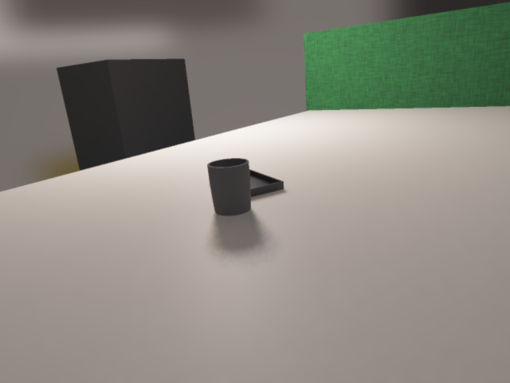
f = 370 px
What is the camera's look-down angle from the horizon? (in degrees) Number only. 17
